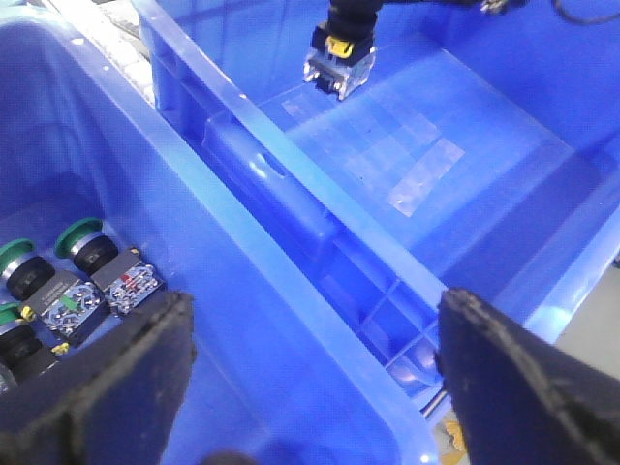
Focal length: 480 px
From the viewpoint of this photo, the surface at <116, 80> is 0.26 m away.
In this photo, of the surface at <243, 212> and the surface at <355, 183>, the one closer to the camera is the surface at <243, 212>.
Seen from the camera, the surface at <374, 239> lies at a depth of 0.24 m.
